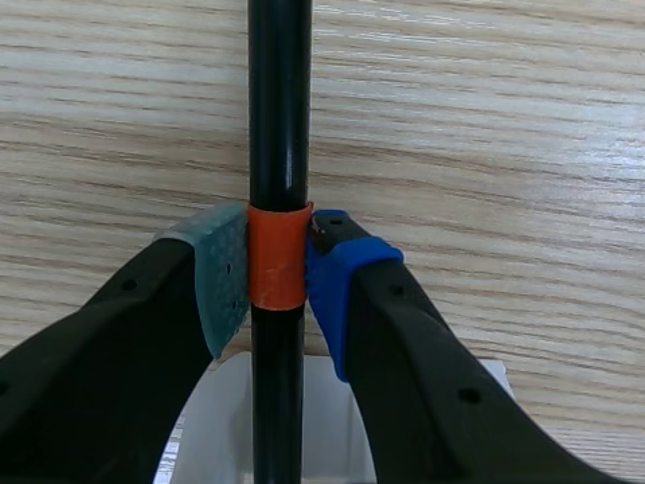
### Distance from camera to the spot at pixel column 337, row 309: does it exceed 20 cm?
nope

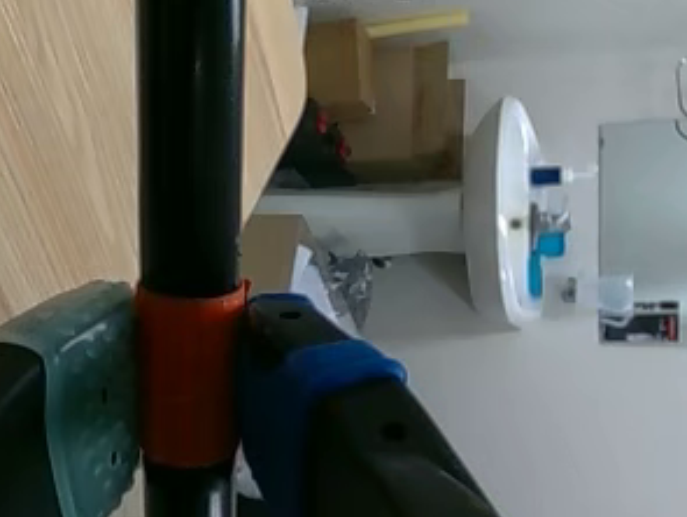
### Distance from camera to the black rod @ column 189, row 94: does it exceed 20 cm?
nope

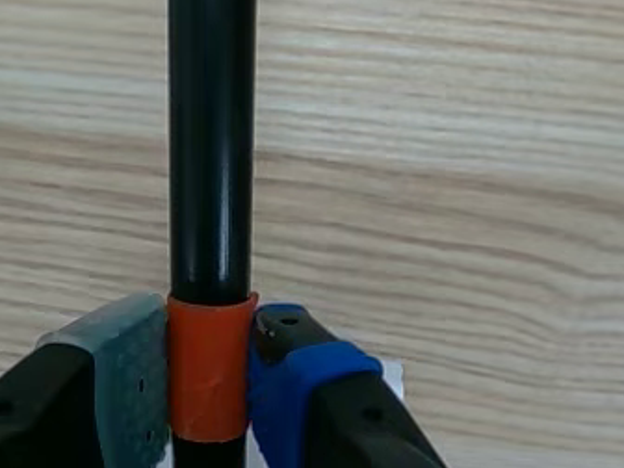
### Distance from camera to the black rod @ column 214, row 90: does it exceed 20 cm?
nope

